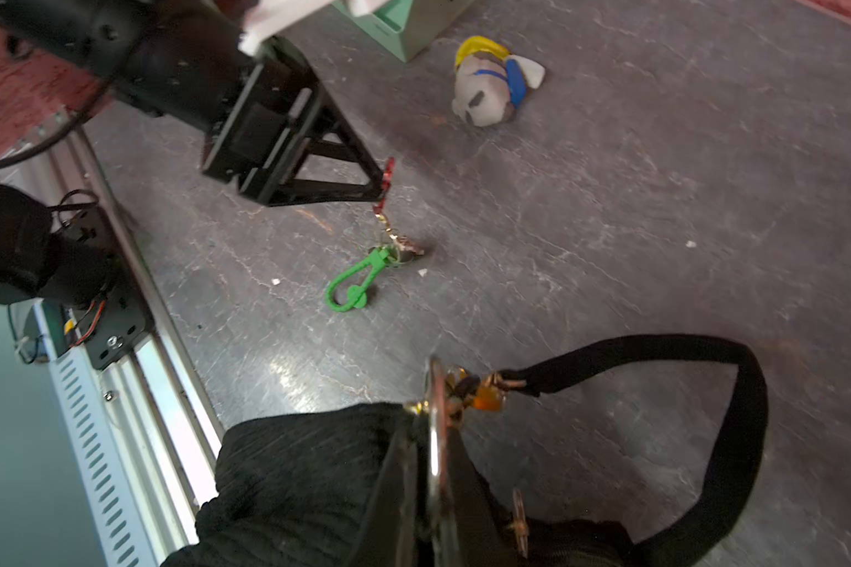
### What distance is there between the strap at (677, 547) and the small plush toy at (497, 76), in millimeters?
382 mm

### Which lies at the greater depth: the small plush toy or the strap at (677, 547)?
the small plush toy

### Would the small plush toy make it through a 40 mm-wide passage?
no

